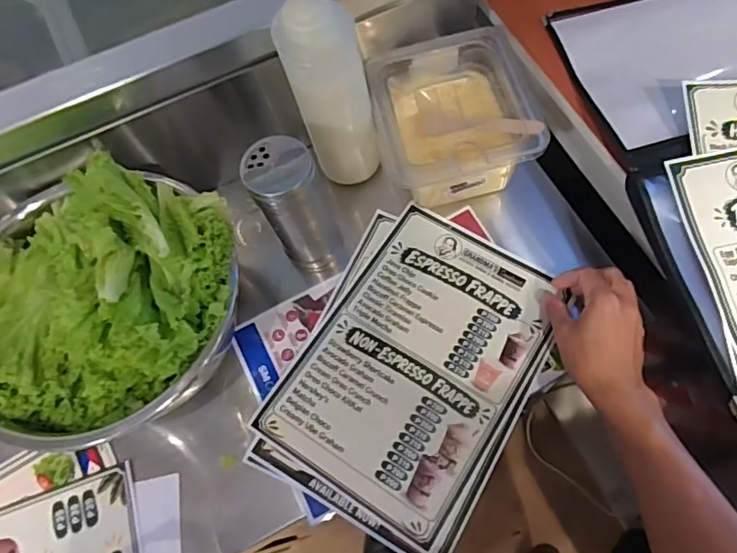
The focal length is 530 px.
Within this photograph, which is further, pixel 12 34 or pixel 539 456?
pixel 539 456

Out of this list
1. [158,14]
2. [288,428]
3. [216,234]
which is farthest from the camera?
[158,14]

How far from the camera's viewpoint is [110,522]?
517mm

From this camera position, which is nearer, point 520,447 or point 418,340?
point 418,340

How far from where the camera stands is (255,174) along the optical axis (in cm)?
47.0

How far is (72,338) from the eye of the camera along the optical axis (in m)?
0.459

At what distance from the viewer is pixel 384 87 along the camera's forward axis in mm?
555

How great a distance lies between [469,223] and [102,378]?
0.384m

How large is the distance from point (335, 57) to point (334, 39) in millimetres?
14

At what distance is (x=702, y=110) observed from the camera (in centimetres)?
48.4

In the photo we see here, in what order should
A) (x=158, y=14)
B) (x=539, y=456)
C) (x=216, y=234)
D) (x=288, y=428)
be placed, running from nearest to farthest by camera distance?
(x=216, y=234), (x=288, y=428), (x=158, y=14), (x=539, y=456)

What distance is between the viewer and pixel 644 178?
47.9 cm

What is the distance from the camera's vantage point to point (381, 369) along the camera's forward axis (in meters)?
0.538

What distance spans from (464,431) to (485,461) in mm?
33

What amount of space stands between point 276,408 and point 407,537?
173 millimetres

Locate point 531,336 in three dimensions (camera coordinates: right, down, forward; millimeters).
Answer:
(167, 62, 527)

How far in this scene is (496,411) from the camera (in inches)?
19.82

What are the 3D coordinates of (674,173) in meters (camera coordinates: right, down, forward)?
(0.288, -0.097, 0.471)

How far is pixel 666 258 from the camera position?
1.517 feet

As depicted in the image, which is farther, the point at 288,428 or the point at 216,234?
the point at 288,428

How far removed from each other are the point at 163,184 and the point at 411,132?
0.866 feet

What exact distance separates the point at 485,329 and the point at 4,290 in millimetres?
449

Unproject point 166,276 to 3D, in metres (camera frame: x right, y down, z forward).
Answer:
(-0.169, 0.001, 0.467)
